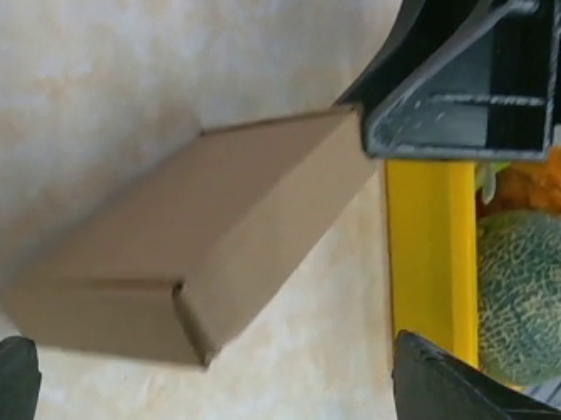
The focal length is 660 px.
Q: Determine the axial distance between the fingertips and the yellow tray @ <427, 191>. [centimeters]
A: Approximately 22.5 cm.
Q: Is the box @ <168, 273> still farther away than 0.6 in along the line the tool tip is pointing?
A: Yes
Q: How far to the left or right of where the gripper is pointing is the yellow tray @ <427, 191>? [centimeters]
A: I'd say 13.7 cm to the right.
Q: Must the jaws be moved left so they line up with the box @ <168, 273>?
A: Yes
